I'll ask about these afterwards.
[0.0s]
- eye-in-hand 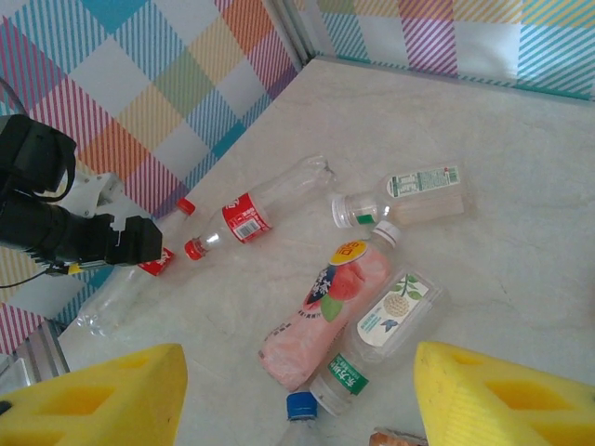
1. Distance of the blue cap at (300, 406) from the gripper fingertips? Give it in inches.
11.7 inches.
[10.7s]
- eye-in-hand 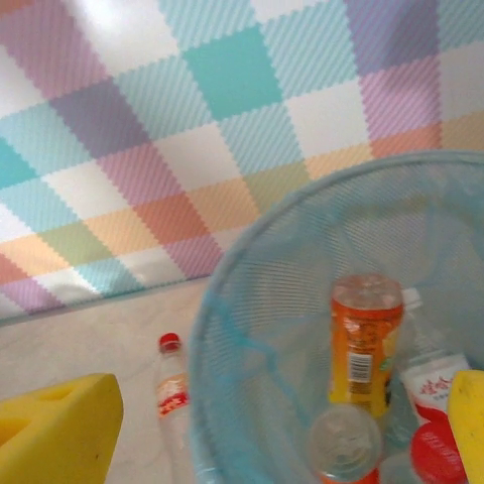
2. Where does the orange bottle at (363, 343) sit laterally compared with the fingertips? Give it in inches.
Right 2.7 inches.
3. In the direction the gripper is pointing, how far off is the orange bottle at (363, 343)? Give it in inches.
7.4 inches.
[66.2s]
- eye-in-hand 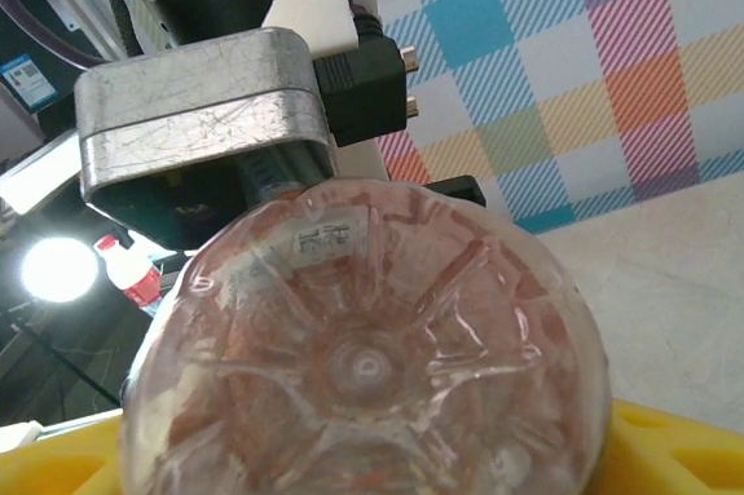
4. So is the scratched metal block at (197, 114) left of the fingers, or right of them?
Left.
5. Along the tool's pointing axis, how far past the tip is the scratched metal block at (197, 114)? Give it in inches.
0.6 inches.
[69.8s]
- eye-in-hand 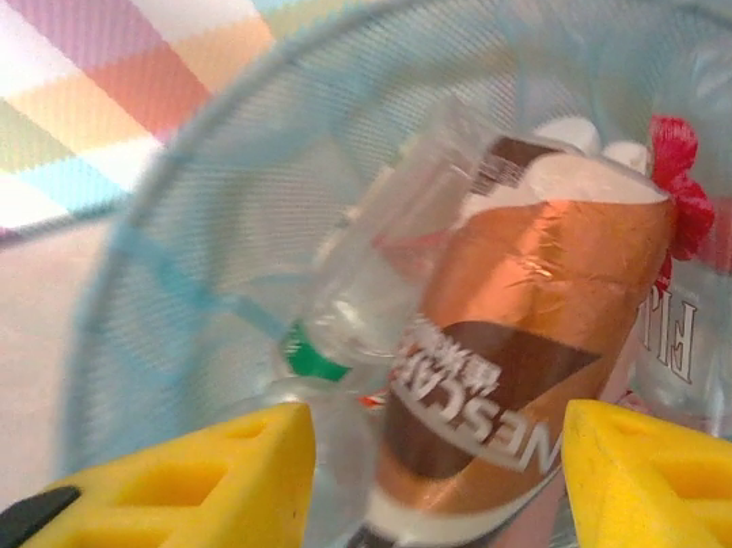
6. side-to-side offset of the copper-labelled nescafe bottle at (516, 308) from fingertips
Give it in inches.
Right 0.8 inches.
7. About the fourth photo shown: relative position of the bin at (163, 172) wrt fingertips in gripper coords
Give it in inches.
Left 4.0 inches, up 0.1 inches, forward 4.7 inches.
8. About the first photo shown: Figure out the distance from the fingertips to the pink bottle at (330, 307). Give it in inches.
11.2 inches.
